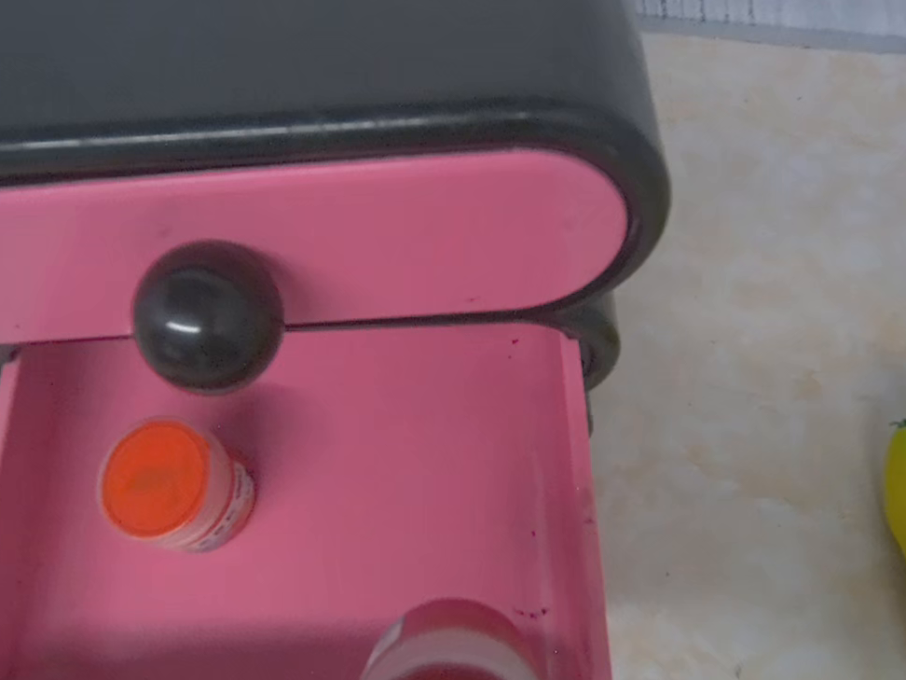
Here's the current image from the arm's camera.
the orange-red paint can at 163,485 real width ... 4 centimetres
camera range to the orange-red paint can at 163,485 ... 17 centimetres
